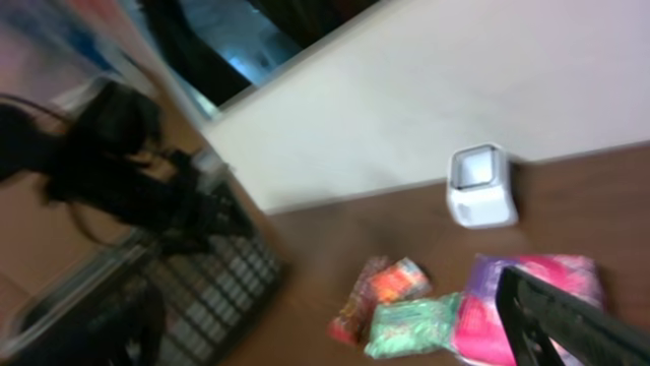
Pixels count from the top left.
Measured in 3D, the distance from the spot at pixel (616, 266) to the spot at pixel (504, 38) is 347 mm.
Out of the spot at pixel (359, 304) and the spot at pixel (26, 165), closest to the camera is the spot at pixel (26, 165).
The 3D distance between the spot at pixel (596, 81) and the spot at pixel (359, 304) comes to 478 mm.
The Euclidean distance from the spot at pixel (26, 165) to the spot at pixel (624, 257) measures 611 mm.
